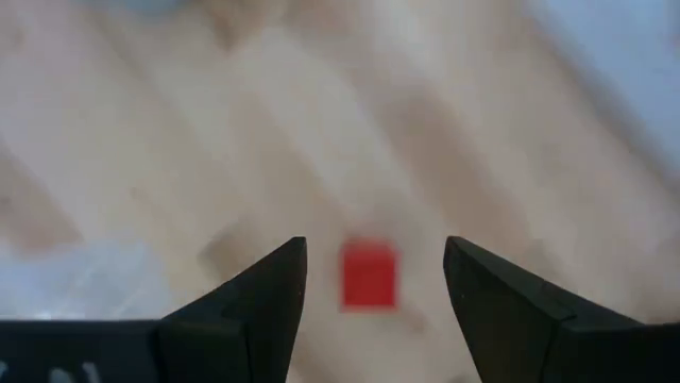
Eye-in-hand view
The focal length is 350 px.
[request] How much distance separates the camera from the small red block at (370, 273)?
[reply] 18.0 cm
[request] Report the depth value at the spot at (19, 34).
[reply] 19.0 cm
[request] Please estimate how far the spot at (19, 34) lies from the small red block at (370, 273).
[reply] 23.5 cm
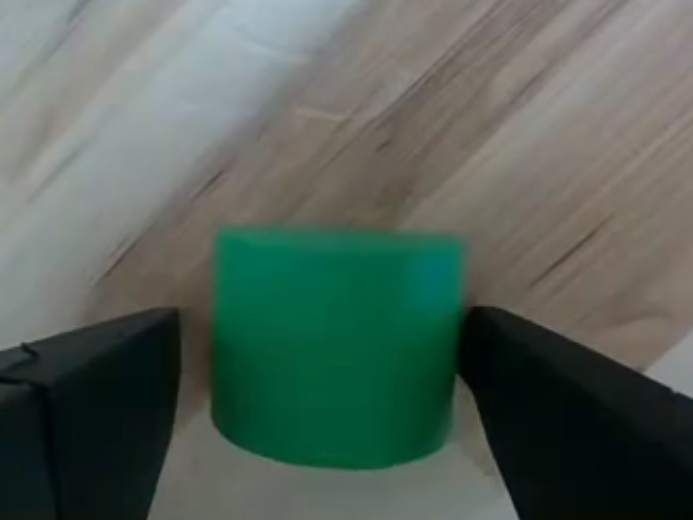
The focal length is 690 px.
[request] How much distance separates the camera from the small green block at (336, 347)?
[reply] 9.8 cm
[request] Report the depth value at the spot at (353, 146).
[reply] 10.9 cm
[request] Please estimate how far the small green block at (336, 347) lies from the spot at (20, 316).
[reply] 5.5 cm
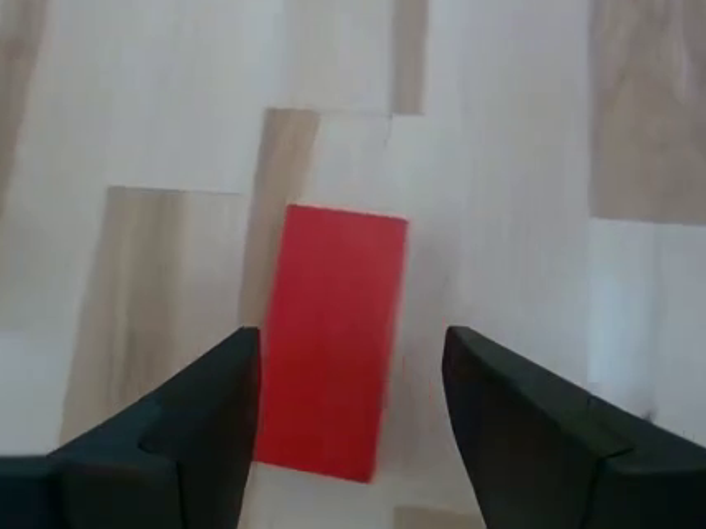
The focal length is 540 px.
[request] How much distance separates the camera from the red block at (337, 340)?
[reply] 11.9 cm
[request] Report the depth value at the spot at (320, 454).
[reply] 11.6 cm
[request] Please estimate how far the red block at (337, 340) lies from the spot at (510, 112).
[reply] 7.3 cm
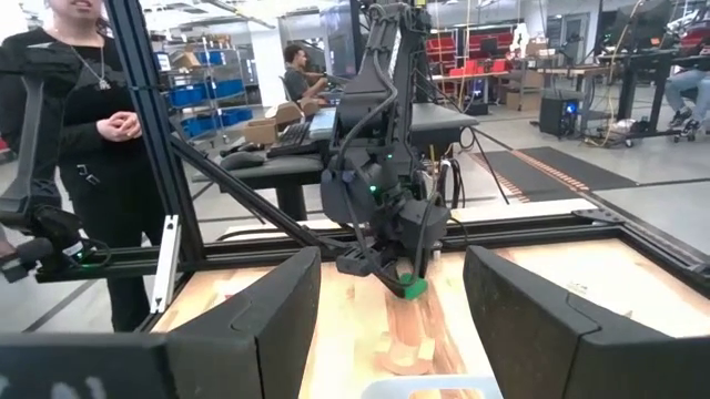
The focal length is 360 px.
[request] How much distance separates the camera from the spot at (281, 287)?
[reply] 7.6 cm
[request] Report the depth value at the spot at (682, 67).
[reply] 372.3 cm
[request] Please estimate how far the spot at (93, 303) lies from the spot at (281, 287).
[reply] 249.2 cm
